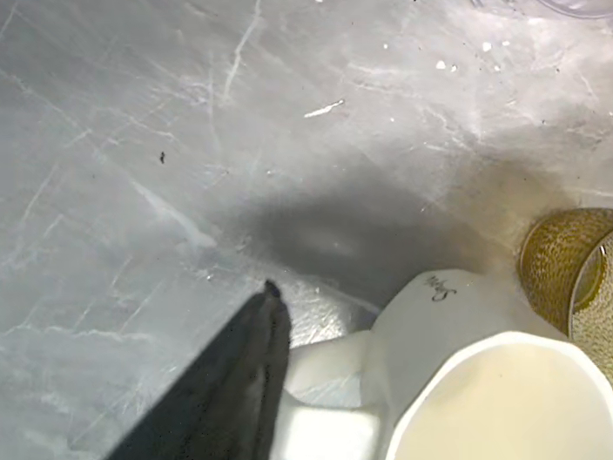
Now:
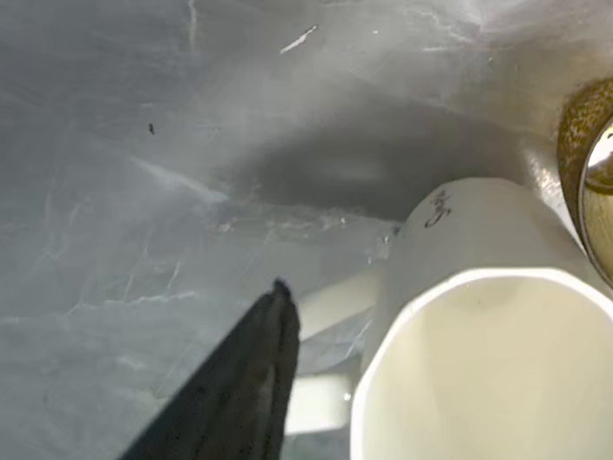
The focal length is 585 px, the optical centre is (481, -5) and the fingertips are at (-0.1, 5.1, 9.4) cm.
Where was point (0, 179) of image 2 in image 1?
out of view
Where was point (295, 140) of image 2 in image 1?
[295, 201]
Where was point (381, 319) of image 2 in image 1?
[383, 377]
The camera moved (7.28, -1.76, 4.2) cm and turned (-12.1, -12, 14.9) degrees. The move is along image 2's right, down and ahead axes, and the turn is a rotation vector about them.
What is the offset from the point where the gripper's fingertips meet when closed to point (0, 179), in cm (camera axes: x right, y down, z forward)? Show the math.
Same point in image 1: out of view, so can't triangulate
Estimated depth ≈ 25.0 cm
Right of the camera ≈ -20.6 cm
Down from the camera ≈ 7.4 cm
From the fingertips = (right, down, depth) - fingertips = (-20.6, 7.4, 25.0) - (-0.1, 5.1, 9.4) = (-20.5, 2.3, 15.6) cm
Would closing now pinch that exact spot? no
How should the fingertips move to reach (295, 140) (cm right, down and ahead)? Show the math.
Same point in image 1: (295, 201)
Lens distortion: small
With the camera's turn undone = (295, 201) rotated by (12.1, 12, -14.9) degrees = (467, 88)
Shift in x = 467 - 295 = 172 px
Pixels from centre = 467 - 481 = -14 px
Depth = (focal length × move right - pixels from centre × move ahead) / shift = (585 × 7.28 - (-14) × 4.2) / 172 = (4258.8 - (-58.8)) / 172 = 4317.6 / 172 = 25.1 cm
Right of the camera ≈ -8.0 cm
Down from the camera ≈ 5.8 cm
From the fingertips = (right, down, depth) - fingertips = (-8.0, 5.8, 25.1) - (-0.1, 5.1, 9.4) = (-7.9, 0.7, 15.7) cm
Would closing now pinch that exact spot? no
